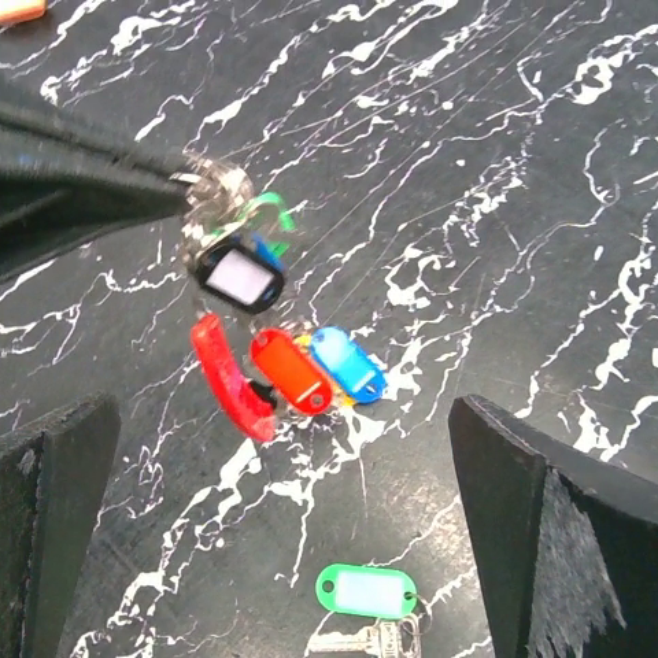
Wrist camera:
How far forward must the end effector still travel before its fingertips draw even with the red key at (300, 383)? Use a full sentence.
The axial distance from the jaws to the red key at (300, 383) is 8.7 cm.

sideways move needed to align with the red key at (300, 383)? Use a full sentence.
The horizontal offset in the image from the tool tip to the red key at (300, 383) is 0.3 cm right.

